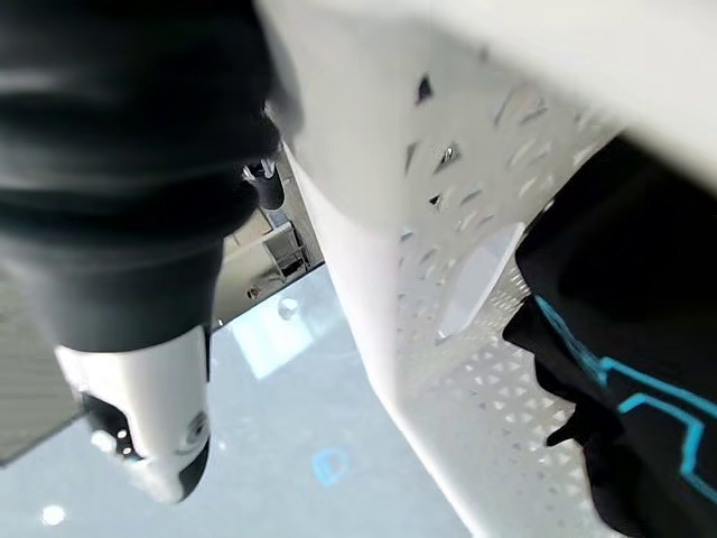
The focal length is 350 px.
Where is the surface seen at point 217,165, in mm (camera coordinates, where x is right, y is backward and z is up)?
(-18, -52, 18)

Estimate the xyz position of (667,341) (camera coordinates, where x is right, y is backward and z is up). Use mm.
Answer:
(82, -88, -14)

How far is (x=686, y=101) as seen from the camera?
0.143ft

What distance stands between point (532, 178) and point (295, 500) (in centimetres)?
49.8

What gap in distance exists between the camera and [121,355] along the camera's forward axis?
0.065 metres

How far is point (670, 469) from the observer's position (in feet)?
0.349

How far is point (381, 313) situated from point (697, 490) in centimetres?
10.2

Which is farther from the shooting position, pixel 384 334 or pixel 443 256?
pixel 384 334

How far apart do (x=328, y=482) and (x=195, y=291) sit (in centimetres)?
48.1

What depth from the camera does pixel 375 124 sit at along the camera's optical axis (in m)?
0.057

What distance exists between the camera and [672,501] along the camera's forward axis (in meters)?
0.126

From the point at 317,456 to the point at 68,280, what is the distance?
1.585 ft

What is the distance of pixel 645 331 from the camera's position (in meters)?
0.093

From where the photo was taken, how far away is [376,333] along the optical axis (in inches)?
5.62

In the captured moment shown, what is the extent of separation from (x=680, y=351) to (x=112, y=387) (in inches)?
5.06

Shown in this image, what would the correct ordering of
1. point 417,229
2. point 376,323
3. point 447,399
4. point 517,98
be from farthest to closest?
point 447,399, point 376,323, point 417,229, point 517,98

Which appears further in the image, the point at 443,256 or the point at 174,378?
the point at 443,256

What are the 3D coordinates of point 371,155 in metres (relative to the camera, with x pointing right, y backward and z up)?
(0.005, -0.063, 0.023)

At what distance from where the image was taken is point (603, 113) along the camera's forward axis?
0.078 m

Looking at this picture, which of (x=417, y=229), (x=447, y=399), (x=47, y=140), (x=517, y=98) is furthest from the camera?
(x=447, y=399)

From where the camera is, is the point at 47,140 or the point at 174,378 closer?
the point at 47,140

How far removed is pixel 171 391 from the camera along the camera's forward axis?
7.6 centimetres

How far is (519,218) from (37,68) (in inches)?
4.42
